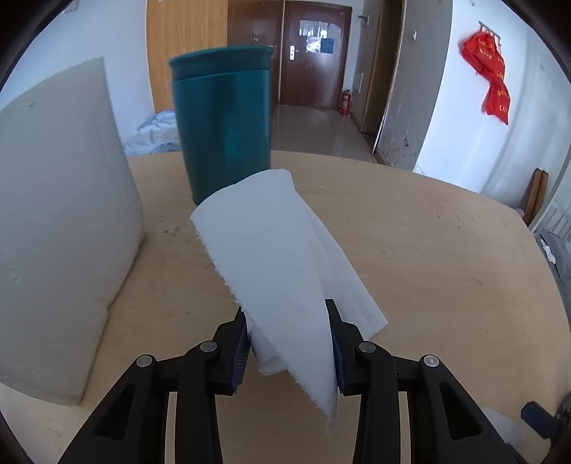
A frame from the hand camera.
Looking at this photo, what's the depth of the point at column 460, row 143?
101.0 centimetres
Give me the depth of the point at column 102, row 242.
11.8 centimetres
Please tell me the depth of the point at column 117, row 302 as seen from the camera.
13.5 centimetres
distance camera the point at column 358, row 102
247.6 centimetres
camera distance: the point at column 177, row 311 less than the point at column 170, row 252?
yes
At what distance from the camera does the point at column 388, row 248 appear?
18.4 centimetres
